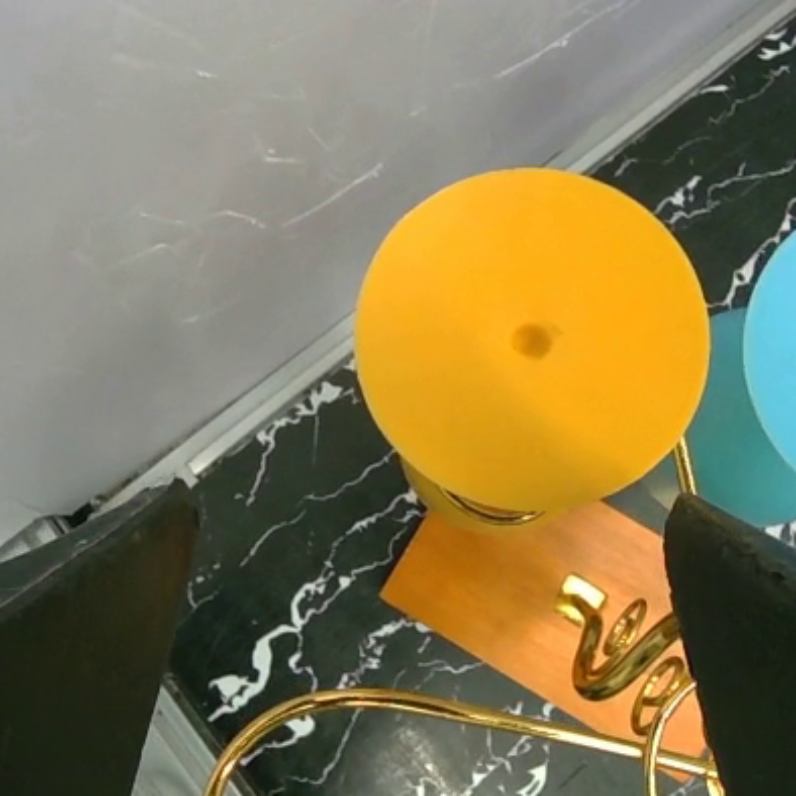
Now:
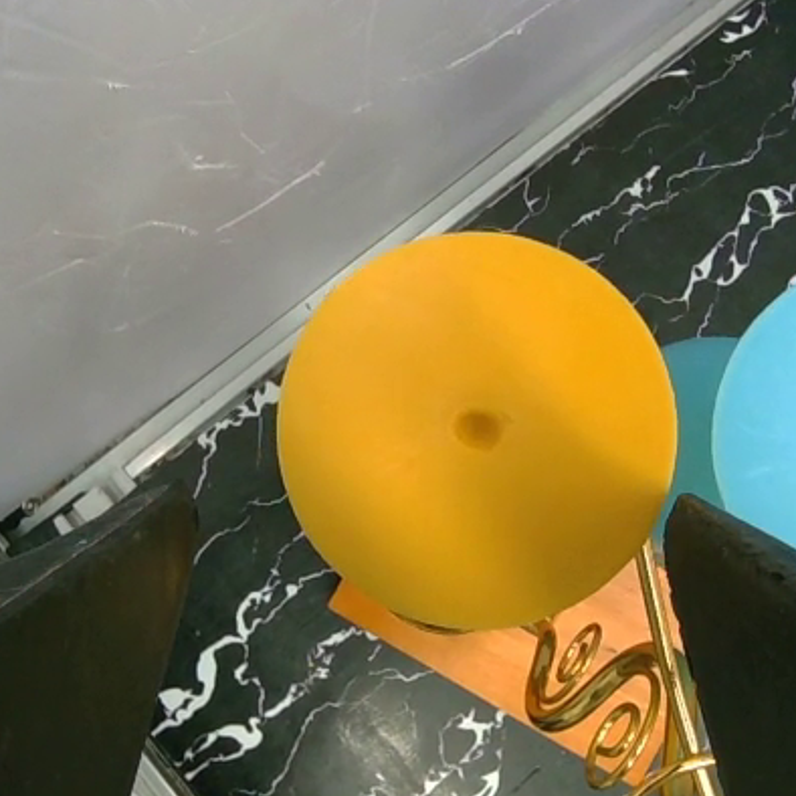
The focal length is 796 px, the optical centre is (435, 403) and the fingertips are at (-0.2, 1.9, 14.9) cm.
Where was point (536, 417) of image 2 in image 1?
[583, 330]
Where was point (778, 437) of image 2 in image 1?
out of view
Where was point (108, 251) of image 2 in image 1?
[187, 238]
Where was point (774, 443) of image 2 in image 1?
out of view
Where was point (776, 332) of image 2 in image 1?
out of view
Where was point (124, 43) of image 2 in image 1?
[214, 35]
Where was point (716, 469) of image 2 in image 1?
[747, 381]
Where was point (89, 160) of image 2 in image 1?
[178, 145]
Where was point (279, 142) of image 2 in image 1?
[343, 140]
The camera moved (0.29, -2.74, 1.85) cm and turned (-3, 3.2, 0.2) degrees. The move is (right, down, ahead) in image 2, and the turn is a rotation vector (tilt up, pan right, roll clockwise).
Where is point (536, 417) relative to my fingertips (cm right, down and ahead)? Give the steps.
Match in image 1: (583, 330)
Lens distortion: small
Without the rotation = (583, 330) rotated by (3, -3.2, -0.2) degrees = (538, 288)
Parallax in y = 288 - 417 = -129 px
Pixels from centre = 288 - 403 = -115 px
Depth = (focal length * move down - pixels from centre * move ahead) / parallax = (796 * (-2.74) - (-115) * 1.85) / (-129) = (-2181.04 - (-212.75)) / (-129) = -1968.29 / (-129) = 15.3 cm
Right of the camera = (x - centre x) * depth / focal length = (536 - 435) * 15.3 / 796 = 1.9 cm
Down from the camera = (y - centre y) * depth / focal length = (417 - 403) * 15.3 / 796 = 0.3 cm
Offset = (right, down, depth) - fingertips = (1.9, 0.3, 15.3) - (-0.2, 1.9, 14.9) = (2.1, -1.6, 0.4) cm
Between the fingers? maybe
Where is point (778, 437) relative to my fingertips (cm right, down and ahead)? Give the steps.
Match in image 1: out of view, so can't triangulate
Estimated depth: about 15.7 cm
Right of the camera = (x - centre x) * depth / focal length = (778 - 435) * 15.7 / 796 = 6.8 cm
Down from the camera = (y - centre y) * depth / focal length = (437 - 403) * 15.7 / 796 = 0.7 cm
Offset = (right, down, depth) - fingertips = (6.8, 0.7, 15.7) - (-0.2, 1.9, 14.9) = (7.0, -1.2, 0.8) cm
Between the fingers? no
